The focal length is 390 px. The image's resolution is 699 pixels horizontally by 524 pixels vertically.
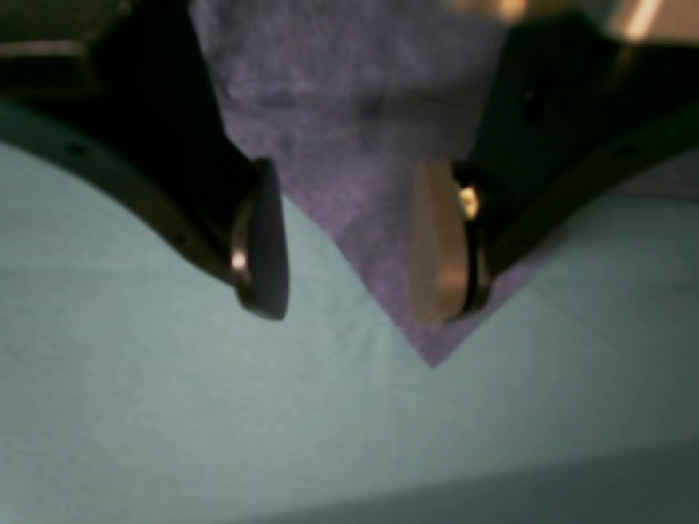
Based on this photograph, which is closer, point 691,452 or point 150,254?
point 150,254

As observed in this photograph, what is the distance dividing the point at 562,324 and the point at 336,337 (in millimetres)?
183

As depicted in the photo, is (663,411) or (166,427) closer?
(166,427)

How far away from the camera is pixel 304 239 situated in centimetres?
23.5

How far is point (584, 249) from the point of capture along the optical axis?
30.5 cm

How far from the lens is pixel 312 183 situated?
0.768 feet

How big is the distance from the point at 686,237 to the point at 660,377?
124 millimetres

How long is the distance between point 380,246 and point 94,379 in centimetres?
17.6

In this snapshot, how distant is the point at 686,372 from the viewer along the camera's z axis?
35.6 cm

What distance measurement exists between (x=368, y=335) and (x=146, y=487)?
0.151 meters

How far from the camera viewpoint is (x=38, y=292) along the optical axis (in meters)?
0.197

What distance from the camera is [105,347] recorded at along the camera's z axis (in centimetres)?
20.8

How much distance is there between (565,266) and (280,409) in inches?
9.25

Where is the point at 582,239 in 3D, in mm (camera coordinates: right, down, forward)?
(181, -18, 304)

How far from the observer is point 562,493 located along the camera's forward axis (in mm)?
316

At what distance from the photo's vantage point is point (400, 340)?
10.26 inches

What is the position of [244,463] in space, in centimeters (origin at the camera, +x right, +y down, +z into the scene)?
(-6.3, 12.1, 23.5)

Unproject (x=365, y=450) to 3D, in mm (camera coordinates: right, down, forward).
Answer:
(10, 125, 258)

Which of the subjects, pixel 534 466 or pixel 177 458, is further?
pixel 534 466

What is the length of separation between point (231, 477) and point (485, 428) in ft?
0.587

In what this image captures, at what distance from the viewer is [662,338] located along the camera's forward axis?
1.117ft
